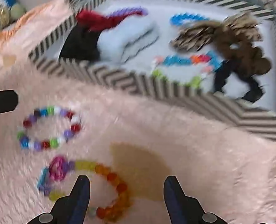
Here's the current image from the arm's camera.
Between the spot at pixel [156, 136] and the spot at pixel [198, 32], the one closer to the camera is the spot at pixel [156, 136].
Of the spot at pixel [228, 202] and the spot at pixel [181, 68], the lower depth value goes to the spot at pixel [228, 202].
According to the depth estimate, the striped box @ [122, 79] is 19.0 cm from the camera.
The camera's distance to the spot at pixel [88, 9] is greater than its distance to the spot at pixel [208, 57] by 10.8 cm.
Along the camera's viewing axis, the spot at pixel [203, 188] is 13.2 cm out.
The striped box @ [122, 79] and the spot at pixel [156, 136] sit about 6.6 cm from each other.
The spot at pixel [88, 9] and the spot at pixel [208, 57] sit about 24.5 cm from each other.
